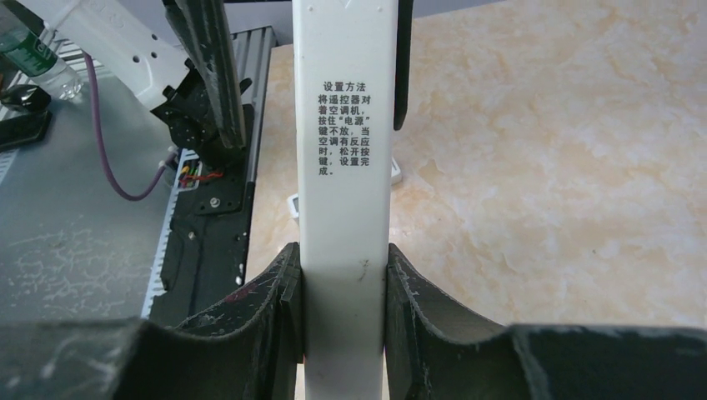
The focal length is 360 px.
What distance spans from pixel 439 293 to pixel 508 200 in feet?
1.220

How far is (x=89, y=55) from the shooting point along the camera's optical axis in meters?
0.383

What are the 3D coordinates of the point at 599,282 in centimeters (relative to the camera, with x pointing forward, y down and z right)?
(36.4, 8.1, 25.1)

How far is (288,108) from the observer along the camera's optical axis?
578mm

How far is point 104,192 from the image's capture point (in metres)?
0.563

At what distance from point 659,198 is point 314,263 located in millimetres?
448

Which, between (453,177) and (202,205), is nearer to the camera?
(453,177)

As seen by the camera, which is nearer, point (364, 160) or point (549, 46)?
point (364, 160)

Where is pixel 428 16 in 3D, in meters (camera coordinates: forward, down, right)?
(0.618, -0.321, 0.130)

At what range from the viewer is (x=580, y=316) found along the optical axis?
13.89 inches

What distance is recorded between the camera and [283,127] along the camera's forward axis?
0.560 m

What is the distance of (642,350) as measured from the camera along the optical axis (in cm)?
3.2

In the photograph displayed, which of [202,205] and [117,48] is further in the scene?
[202,205]

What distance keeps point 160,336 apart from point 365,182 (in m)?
0.076

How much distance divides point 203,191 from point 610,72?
592 millimetres

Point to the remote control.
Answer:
[346,167]

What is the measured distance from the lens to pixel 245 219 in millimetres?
485

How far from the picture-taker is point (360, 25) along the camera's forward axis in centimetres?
9.7
